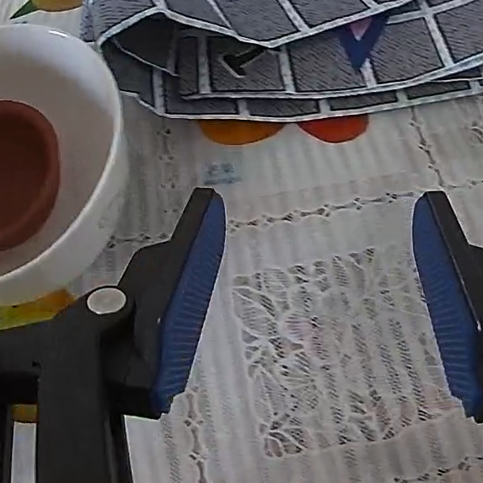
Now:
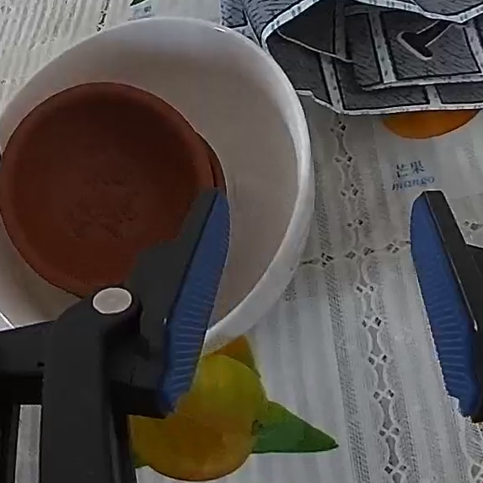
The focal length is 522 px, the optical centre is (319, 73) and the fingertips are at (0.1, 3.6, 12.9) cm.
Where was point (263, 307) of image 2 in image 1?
[65, 274]
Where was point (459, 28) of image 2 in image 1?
[273, 53]
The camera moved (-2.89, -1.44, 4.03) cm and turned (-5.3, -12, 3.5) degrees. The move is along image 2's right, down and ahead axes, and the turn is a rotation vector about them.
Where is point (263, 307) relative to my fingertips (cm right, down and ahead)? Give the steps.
Match in image 1: (65, 274)
Lens distortion: too large to triangulate
Estimated depth: about 12.8 cm
Right of the camera: about -1.5 cm
Down from the camera: about 6.2 cm
From the fingertips = (right, down, depth) - fingertips = (-1.5, 6.2, 12.8) - (0.1, 3.6, 12.9) = (-1.6, 2.6, -0.1) cm
Between the fingers? no
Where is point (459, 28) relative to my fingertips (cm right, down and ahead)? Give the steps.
Match in image 1: (273, 53)
Lens distortion: small
Without the rotation = (273, 53) rotated by (5.3, 12, -3.5) degrees = (380, 4)
Disparity in x = 380 - 459 = -79 px
Pixels from centre = 380 - 319 = 61 px
Depth = (focal length * move right - pixels from centre * move ahead) / disparity = (522 * (-2.89) - 61 * 4.03) / (-79) = (-1508.58 - 245.83) / (-79) = -1754.41 / (-79) = 22.2 cm
Right of the camera: about 6.2 cm
Down from the camera: about -2.0 cm
From the fingertips = (right, down, depth) - fingertips = (6.2, -2.0, 22.2) - (0.1, 3.6, 12.9) = (6.1, -5.6, 9.3) cm
Between the fingers? no
